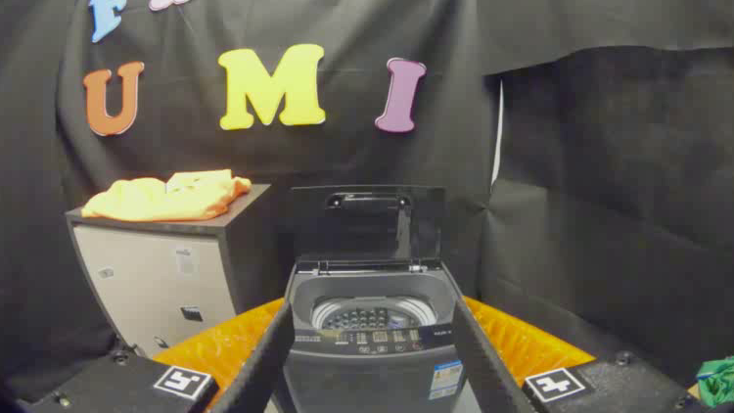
Q: Where along the depth axis is the folded orange-yellow garment near [171, 197], counting from the camera in cm? No need to be exact. Reply in plain English.
A: Along the camera's viewing axis, the folded orange-yellow garment near [171, 197] is 53 centimetres out.
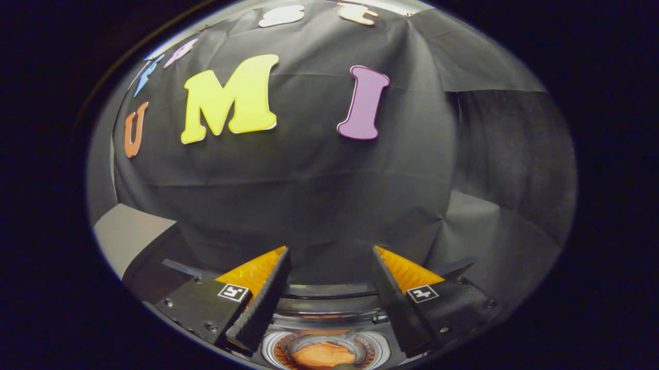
Q: Where along the depth axis is point [461, 109], counting from the camera in cm? No need to be exact. Reply in plain English.
A: Along the camera's viewing axis, point [461, 109] is 42 centimetres out.
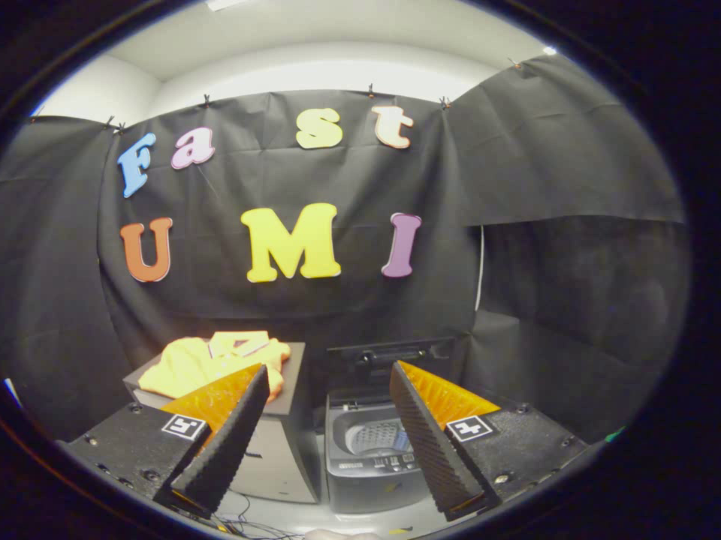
Q: Where along the depth axis is the grey box-shaped stand near [279, 449], counting from the camera in cm? No need to be exact. Reply in plain English.
A: Along the camera's viewing axis, the grey box-shaped stand near [279, 449] is 33 centimetres out.
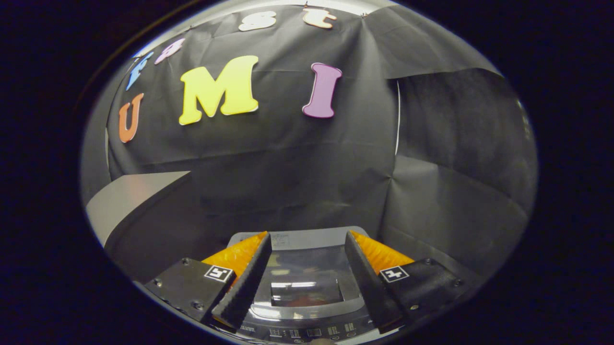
Q: Where along the depth axis is point [365, 114], counting from the camera in cm? No need to be exact. Reply in plain English.
A: Along the camera's viewing axis, point [365, 114] is 61 centimetres out.
